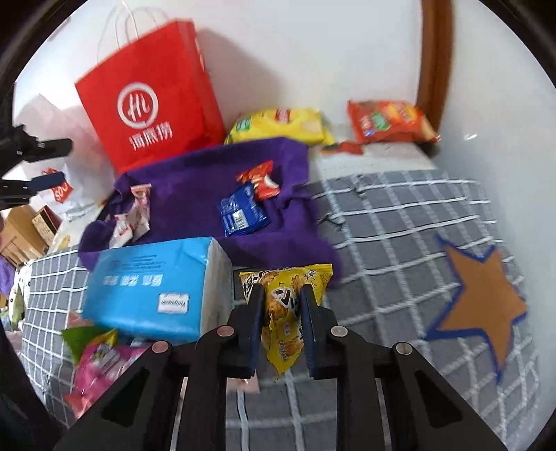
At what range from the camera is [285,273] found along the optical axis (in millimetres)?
125

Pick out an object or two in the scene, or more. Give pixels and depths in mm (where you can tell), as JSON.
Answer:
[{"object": "grey checked cover", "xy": [400, 222], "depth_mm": 223}, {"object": "orange star", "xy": [483, 295]}]

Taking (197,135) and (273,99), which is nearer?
(197,135)

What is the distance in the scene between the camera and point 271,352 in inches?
4.37

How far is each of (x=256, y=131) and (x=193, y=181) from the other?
135 millimetres

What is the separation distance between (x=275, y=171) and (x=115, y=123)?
312mm

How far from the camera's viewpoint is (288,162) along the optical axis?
273mm

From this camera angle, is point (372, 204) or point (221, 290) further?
point (372, 204)

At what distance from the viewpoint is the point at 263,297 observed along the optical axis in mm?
109

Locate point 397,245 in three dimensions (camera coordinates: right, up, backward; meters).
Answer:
(0.123, -0.010, -0.205)

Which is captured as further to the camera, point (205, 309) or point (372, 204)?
point (372, 204)

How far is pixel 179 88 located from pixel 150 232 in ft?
0.719

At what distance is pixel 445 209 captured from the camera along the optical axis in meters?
0.228

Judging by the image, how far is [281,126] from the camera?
1.098 ft

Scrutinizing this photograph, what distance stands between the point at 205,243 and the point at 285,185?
0.356 feet

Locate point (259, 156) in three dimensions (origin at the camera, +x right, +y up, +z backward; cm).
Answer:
(-3.6, 12.2, -31.5)

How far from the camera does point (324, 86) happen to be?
13.99 inches

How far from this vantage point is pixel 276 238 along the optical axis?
18.7 centimetres
